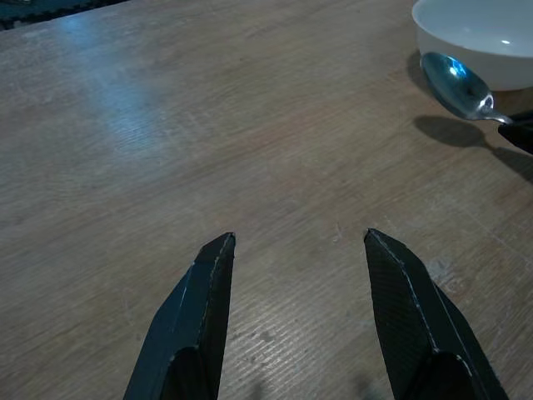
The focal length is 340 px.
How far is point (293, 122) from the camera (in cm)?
28.1
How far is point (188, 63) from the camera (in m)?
0.354
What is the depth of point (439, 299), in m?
0.075
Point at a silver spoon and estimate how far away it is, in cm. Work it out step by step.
Position in the image: (463, 93)
Endpoints: (421, 58), (497, 121)
Size in the image = √((497 − 421)² + (121 − 58)²) = 99 px
Physical size ≈ 7.3 cm
Distance from the camera = focal length × physical size ÷ size in the image = 340 × 7.3 ÷ 99 = 25.1 cm
